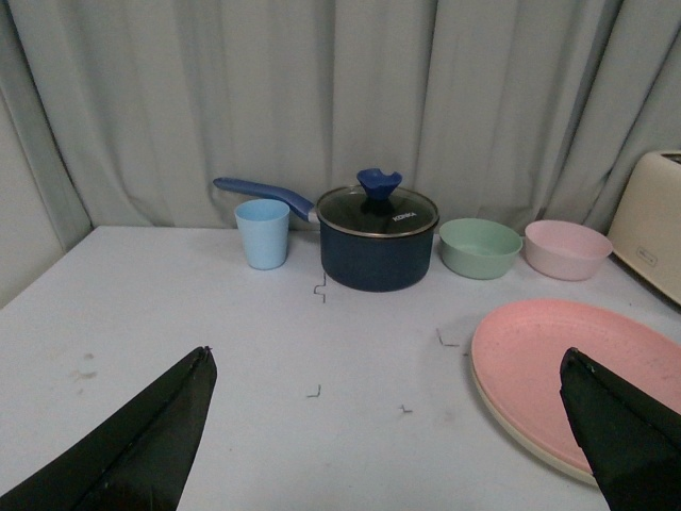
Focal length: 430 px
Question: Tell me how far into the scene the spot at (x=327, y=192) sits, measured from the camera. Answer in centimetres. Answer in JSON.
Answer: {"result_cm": 62.3}

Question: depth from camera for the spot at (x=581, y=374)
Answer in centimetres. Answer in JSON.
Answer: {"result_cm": 9.2}

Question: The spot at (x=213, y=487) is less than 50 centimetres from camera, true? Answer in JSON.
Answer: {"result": true}

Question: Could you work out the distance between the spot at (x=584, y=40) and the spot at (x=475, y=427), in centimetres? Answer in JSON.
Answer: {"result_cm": 48.3}

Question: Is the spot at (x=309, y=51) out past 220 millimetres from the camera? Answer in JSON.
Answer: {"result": true}

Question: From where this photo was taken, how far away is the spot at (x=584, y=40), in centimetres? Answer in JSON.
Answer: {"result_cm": 52.4}

